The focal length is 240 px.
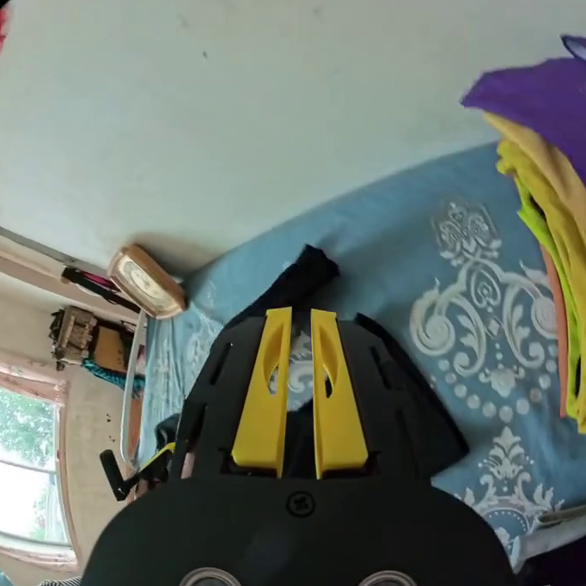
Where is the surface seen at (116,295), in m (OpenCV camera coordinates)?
(-1.096, -0.013, 1.272)

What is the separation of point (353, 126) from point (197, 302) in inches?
33.53

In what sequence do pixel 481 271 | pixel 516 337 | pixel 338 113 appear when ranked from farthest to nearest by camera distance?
1. pixel 338 113
2. pixel 481 271
3. pixel 516 337

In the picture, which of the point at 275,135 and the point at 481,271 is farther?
the point at 275,135

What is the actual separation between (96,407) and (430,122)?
414.2cm

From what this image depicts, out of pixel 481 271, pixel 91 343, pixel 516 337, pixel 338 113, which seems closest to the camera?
pixel 516 337

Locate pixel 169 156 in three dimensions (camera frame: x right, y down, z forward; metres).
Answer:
(-0.324, -0.364, 0.540)

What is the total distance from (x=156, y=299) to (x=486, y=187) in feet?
4.434

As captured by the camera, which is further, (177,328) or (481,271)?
(177,328)

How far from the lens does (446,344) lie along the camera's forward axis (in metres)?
0.339

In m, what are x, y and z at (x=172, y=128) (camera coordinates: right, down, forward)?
(-0.286, -0.395, 0.463)

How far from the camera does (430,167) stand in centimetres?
47.0

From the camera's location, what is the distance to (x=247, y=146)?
522 millimetres

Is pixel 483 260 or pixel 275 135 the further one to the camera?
pixel 275 135

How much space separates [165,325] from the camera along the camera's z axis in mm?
1187

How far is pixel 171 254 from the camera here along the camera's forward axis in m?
0.991

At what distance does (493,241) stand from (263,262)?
1.986 ft

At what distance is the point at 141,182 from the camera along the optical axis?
0.614 metres

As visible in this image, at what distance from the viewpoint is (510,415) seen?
0.751 ft

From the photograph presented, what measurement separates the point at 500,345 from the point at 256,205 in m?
0.694

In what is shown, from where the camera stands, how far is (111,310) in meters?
2.039

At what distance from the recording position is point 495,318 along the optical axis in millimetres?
298

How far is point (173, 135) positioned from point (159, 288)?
73.2cm
